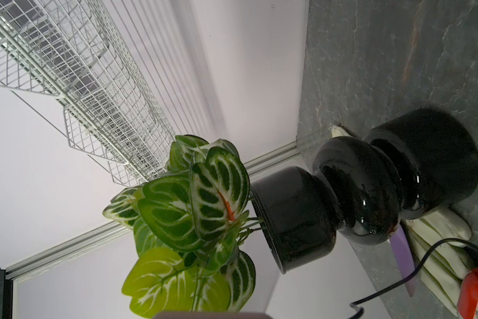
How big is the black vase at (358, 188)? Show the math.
Physical size ≈ 18.0 cm
Endpoints: (264, 224), (475, 146)
Size in the image = √((475 - 264)² + (224 - 146)²) = 225 px
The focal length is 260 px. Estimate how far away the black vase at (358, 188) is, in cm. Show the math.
Depth = focal length × physical size / size in the image = 260 × 18.0 / 225 = 20.8 cm
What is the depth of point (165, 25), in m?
0.39
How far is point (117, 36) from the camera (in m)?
0.38
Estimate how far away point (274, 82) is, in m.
0.54
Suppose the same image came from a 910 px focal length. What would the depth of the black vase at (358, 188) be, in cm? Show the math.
Depth = focal length × physical size / size in the image = 910 × 18.0 / 225 = 72.8 cm
